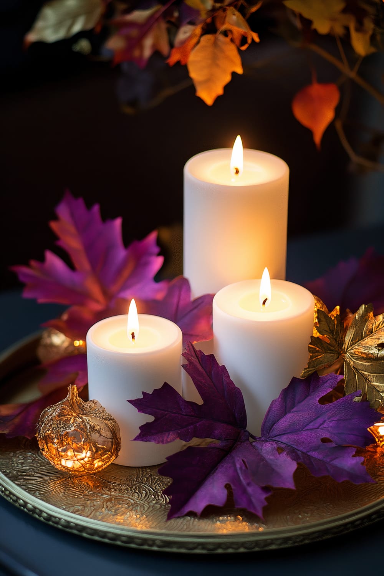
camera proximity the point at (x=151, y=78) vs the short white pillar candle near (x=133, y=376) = the short white pillar candle near (x=133, y=376)
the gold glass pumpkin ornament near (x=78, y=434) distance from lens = 0.741 metres
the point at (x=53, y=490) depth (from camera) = 0.746 metres
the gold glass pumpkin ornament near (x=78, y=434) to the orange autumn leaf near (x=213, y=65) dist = 0.280 metres
